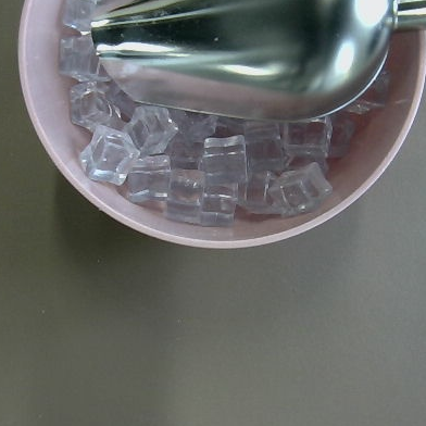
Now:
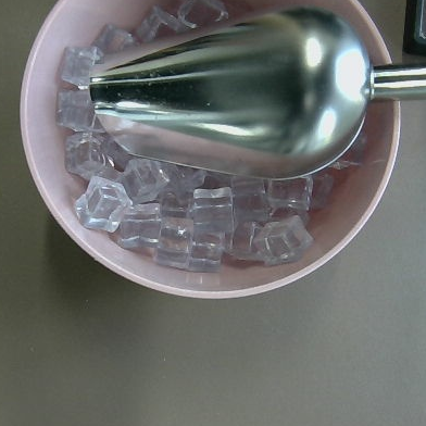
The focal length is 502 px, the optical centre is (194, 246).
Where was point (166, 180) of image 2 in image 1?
[175, 129]
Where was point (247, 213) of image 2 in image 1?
[261, 162]
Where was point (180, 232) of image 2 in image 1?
[191, 184]
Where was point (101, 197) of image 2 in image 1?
[106, 145]
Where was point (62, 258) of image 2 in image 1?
[72, 217]
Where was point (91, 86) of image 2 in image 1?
[93, 29]
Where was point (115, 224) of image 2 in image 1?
[122, 177]
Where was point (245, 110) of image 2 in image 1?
[257, 47]
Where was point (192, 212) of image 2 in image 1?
[203, 162]
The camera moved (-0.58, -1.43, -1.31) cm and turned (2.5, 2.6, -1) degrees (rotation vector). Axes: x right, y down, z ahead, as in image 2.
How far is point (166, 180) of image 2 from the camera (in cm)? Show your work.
In image 1: (175, 129)
Lens distortion: small
Corrected for the turn = (175, 129) rotated by (-2.5, -2.6, 1) degrees = (154, 151)
Shift in y = 151 − 180 = -29 px
Pixels from centre = 151 − 246 = -95 px
Depth = (focal length × move down − pixels from centre × move ahead) / shift = (502 × (-1.43) − (-95) × (-1.31)) / (-29) = (-717.86 − 124.45) / (-29) = -842.31 / (-29) = 29.0 cm
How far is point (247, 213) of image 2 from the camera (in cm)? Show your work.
In image 1: (261, 162)
Lens distortion: small
Corrected for the turn = (261, 162) rotated by (-2.5, -2.6, 1) degrees = (239, 186)
Shift in y = 186 − 213 = -27 px
Pixels from centre = 186 − 246 = -60 px
Depth = (focal length × move down − pixels from centre × move ahead) / shift = (502 × (-1.43) − (-60) × (-1.31)) / (-27) = (-717.86 − 78.6) / (-27) = -796.46 / (-27) = 29.5 cm
